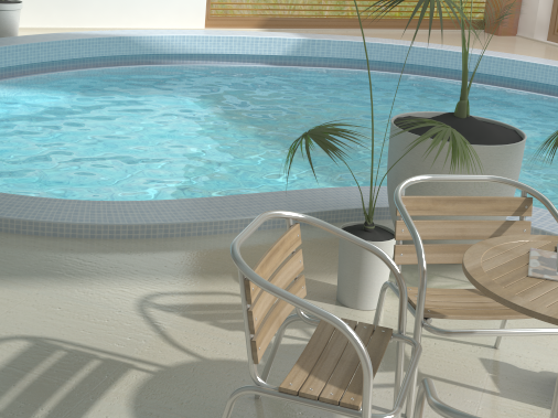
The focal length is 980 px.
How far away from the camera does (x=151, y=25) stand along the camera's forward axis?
36.2 ft

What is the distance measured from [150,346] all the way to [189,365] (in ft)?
0.66

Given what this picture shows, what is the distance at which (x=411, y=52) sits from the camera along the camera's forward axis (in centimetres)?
1099

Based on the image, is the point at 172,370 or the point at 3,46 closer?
the point at 172,370

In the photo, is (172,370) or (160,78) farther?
(160,78)

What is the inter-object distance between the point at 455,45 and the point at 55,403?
927 centimetres

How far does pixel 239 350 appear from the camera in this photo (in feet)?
12.6

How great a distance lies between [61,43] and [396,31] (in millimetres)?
4731

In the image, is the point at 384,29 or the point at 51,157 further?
the point at 384,29

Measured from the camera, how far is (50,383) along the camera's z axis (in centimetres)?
346

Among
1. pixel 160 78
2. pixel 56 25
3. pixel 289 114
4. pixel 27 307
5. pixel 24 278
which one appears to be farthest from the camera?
pixel 56 25

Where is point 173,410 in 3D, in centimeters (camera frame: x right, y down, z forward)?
(-36, 69, 337)

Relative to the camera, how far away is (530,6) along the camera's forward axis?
12.7 meters

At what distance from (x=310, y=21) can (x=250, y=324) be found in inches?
381

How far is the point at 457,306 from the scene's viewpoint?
355 centimetres

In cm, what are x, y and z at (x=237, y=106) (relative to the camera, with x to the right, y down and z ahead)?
(-38, -94, 891)

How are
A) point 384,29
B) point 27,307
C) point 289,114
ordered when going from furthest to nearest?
point 384,29
point 289,114
point 27,307

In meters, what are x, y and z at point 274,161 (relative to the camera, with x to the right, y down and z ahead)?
(-0.04, -0.36, 7.30)

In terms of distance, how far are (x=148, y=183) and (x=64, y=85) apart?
3.02m

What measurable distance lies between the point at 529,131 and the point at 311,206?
422 centimetres

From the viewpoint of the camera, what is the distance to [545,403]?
3686mm

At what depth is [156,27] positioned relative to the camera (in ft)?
36.3

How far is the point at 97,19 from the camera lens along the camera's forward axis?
1073cm
